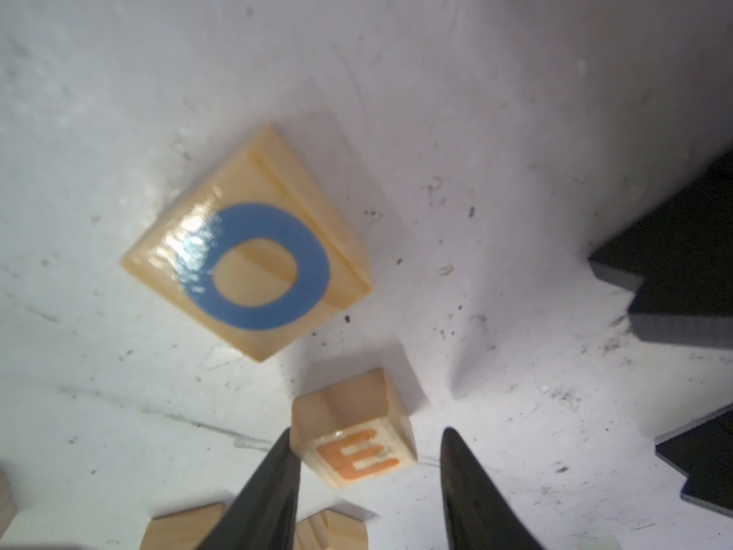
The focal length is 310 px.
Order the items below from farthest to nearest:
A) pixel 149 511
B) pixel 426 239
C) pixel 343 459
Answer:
pixel 149 511, pixel 343 459, pixel 426 239

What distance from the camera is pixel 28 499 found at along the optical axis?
0.109m

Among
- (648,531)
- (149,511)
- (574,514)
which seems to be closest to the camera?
(149,511)

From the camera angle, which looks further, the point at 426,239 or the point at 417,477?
the point at 417,477

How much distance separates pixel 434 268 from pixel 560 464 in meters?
0.141

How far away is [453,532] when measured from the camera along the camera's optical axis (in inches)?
3.25

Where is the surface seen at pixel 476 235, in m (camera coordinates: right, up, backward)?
(0.025, 0.008, -0.070)

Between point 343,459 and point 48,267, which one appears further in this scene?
point 343,459

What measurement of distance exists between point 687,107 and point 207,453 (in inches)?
6.05

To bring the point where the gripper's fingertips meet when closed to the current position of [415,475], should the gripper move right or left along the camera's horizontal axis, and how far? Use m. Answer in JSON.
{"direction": "right", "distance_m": 0.019}

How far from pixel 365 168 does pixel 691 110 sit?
65 millimetres

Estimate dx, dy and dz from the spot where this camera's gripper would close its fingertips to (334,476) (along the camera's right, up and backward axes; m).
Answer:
(-0.012, -0.008, 0.000)

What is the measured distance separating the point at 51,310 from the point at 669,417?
0.726ft

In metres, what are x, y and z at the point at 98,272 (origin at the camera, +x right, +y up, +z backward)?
(-0.055, 0.001, -0.065)

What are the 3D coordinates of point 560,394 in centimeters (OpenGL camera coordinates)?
(7.2, -4.2, -11.3)

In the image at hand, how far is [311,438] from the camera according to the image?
0.277ft

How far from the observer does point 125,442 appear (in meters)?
0.098

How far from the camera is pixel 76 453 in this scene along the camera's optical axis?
0.098 m

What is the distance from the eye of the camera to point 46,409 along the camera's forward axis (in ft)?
0.281

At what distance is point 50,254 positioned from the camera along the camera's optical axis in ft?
0.201

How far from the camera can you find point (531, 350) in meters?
0.097

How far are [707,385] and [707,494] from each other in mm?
43

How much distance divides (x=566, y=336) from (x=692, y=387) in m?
0.081

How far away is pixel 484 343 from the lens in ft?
0.302

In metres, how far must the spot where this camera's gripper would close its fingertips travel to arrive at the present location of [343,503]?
0.069

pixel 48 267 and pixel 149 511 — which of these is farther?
pixel 149 511

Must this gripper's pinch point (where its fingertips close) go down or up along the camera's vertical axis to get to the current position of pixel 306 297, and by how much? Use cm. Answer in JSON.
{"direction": "up", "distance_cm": 4.6}
